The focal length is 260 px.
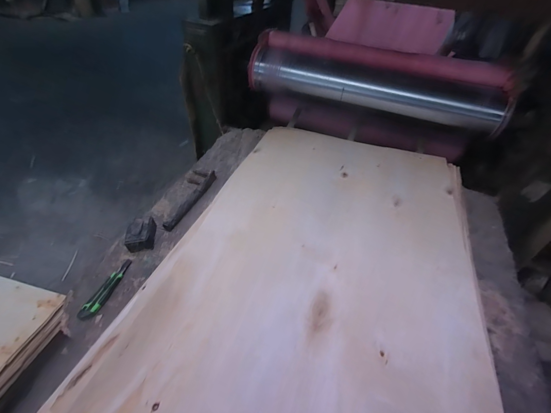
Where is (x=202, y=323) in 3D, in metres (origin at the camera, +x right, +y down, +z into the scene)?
(-0.177, 0.286, 0.639)

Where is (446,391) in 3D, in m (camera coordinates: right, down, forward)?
(0.370, 0.399, 0.565)

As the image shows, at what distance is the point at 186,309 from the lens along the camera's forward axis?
2.168 feet

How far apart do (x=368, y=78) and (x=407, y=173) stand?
475 millimetres

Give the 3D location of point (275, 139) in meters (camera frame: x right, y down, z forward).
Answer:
(0.001, -0.316, 1.228)

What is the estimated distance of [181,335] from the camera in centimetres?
61.9

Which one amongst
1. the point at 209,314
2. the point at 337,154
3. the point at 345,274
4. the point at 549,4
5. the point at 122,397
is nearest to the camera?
the point at 122,397

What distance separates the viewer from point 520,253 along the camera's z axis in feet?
3.801

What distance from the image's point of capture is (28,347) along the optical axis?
1.088 meters

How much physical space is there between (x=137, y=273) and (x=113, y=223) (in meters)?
1.222

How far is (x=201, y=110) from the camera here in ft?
4.438

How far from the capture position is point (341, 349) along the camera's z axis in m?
0.620

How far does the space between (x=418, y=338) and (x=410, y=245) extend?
28.6 centimetres

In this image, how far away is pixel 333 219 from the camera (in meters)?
0.896

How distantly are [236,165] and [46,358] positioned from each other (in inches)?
46.64

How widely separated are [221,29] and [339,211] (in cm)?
94.0

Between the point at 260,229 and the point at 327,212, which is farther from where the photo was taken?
the point at 327,212

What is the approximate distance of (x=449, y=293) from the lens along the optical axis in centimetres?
70.8

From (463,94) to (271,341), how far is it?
1.163 m

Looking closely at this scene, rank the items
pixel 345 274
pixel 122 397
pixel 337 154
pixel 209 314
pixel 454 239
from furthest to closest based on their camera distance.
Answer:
pixel 337 154 > pixel 454 239 > pixel 345 274 > pixel 209 314 > pixel 122 397

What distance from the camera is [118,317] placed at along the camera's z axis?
682mm

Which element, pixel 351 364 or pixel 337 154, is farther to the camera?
pixel 337 154
